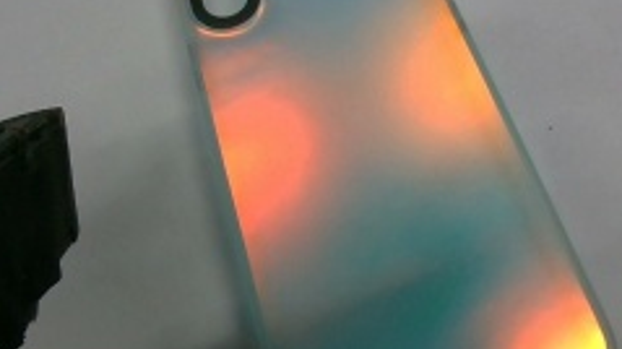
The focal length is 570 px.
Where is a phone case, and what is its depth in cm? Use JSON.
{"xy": [428, 321], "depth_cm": 13.1}
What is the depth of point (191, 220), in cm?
14.3
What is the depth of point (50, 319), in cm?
13.5
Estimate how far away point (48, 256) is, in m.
0.079
